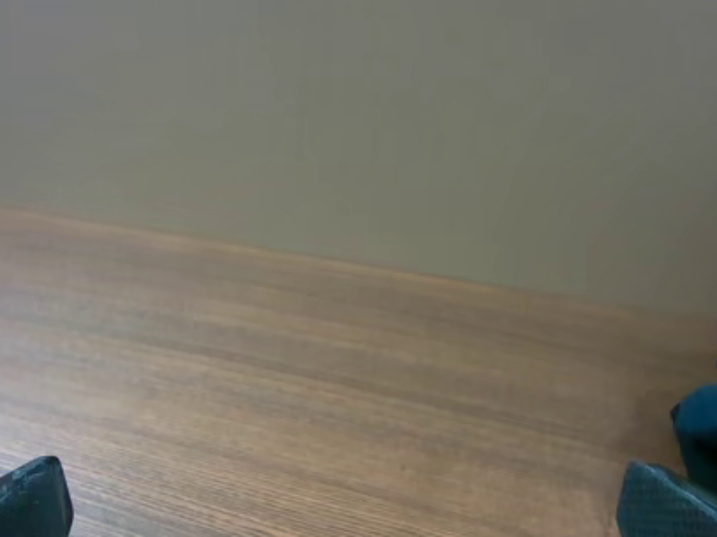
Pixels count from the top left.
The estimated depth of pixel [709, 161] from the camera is 518 mm.
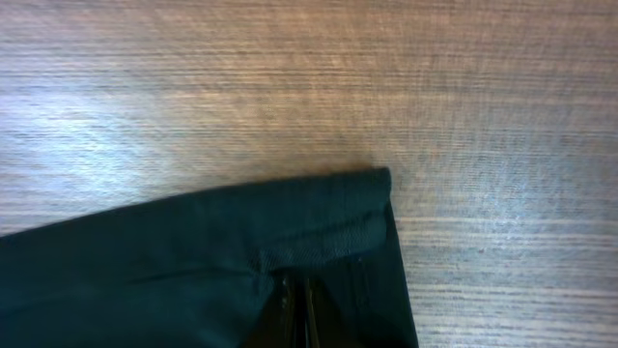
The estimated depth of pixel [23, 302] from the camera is 114 mm.
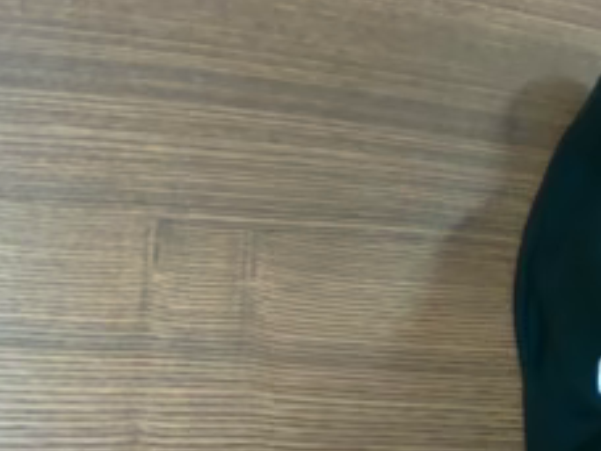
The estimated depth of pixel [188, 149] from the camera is 328 mm.
